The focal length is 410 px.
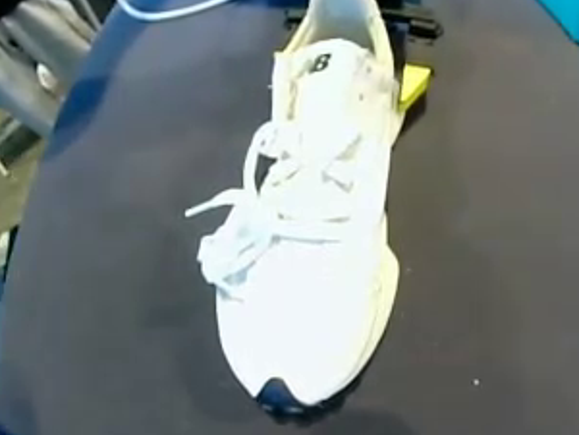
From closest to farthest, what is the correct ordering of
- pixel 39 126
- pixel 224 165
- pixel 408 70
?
pixel 408 70 → pixel 224 165 → pixel 39 126

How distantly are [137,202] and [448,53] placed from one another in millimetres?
335

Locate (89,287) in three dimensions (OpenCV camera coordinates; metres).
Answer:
(-0.165, 0.050, 0.304)

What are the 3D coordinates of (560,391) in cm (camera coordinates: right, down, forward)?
(17.4, 10.1, 19.8)

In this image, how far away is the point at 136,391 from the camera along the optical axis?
25.0 centimetres

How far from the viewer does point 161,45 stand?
48.3cm

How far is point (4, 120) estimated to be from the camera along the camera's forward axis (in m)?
1.97

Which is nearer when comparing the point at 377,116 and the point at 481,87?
the point at 377,116

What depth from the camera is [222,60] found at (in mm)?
429

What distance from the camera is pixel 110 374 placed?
26.0 cm

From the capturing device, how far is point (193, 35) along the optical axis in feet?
1.57

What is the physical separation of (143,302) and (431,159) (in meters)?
0.25

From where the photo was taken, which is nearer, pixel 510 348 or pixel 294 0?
pixel 510 348

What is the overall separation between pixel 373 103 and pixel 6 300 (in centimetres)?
35.9

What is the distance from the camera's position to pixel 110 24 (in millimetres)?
573

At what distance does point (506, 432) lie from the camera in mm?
194

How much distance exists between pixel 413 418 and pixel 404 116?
0.796ft

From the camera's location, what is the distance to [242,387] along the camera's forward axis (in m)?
0.24

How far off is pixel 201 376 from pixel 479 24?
46.8cm

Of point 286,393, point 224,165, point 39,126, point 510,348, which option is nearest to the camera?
point 286,393

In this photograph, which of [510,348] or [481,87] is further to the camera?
[481,87]

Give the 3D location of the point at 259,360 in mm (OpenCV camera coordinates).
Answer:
(-16, 72, 196)
